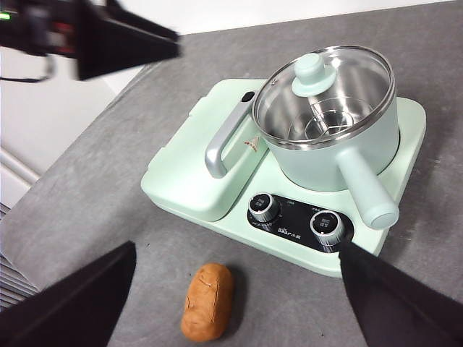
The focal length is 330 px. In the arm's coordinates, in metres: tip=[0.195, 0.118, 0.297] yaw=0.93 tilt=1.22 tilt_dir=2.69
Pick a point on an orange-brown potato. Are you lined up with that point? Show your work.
Orange-brown potato: pixel (207, 301)
Going straight down, the gripper lands: below the picture
Gap right in the picture: about -0.146 m
Gap up in the picture: about 0.099 m
Picture right, in the arm's axes = (cos(yaw), sin(yaw)) = (cos(0.93), sin(0.93)) = (0.598, 0.802)
Picture up, in the arm's axes = (-sin(yaw), cos(yaw)) = (-0.802, 0.598)
Move = gap right * picture right + gap up * picture up = -0.146 * (0.598, 0.802) + 0.099 * (-0.802, 0.598) = (-0.167, -0.058) m
Target = tip + move = (0.195, 0.118) + (-0.167, -0.058) = (0.028, 0.060) m
Length of the move = sqrt((-0.167)^2 + (-0.058)^2) = 0.177 m
Lined up (within 0.02 m)? 0.177 >= 0.02, so no
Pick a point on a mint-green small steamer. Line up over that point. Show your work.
Mint-green small steamer: pixel (326, 170)
Going straight down, the gripper lands: below the picture
Gap right in the picture: about 0.026 m
Gap up in the picture: about 0.189 m
Picture right, in the arm's axes = (cos(yaw), sin(yaw)) = (cos(0.93), sin(0.93)) = (0.598, 0.802)
Picture up, in the arm's axes = (-sin(yaw), cos(yaw)) = (-0.802, 0.598)
Move = gap right * picture right + gap up * picture up = 0.026 * (0.598, 0.802) + 0.189 * (-0.802, 0.598) = (-0.136, 0.134) m
Target = tip + move = (0.195, 0.118) + (-0.136, 0.134) = (0.059, 0.252) m
Length of the move = sqrt((-0.136)^2 + 0.134^2) = 0.191 m
Lined up before the move (within 0.02 m)? 0.191 >= 0.02, so no
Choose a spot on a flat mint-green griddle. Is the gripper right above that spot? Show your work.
Flat mint-green griddle: pixel (189, 173)
Going straight down, the gripper lands: below the picture
Gap right in the picture: about -0.158 m
Gap up in the picture: about 0.264 m
Picture right, in the arm's axes = (cos(yaw), sin(yaw)) = (cos(0.93), sin(0.93)) = (0.598, 0.802)
Picture up, in the arm's axes = (-sin(yaw), cos(yaw)) = (-0.802, 0.598)
Move = gap right * picture right + gap up * picture up = -0.158 * (0.598, 0.802) + 0.264 * (-0.802, 0.598) = (-0.306, 0.031) m
Target = tip + move = (0.195, 0.118) + (-0.306, 0.031) = (-0.111, 0.149) m
Length of the move = sqrt((-0.306)^2 + 0.031^2) = 0.308 m
Lined up (within 0.02 m)? 0.308 >= 0.02, so no
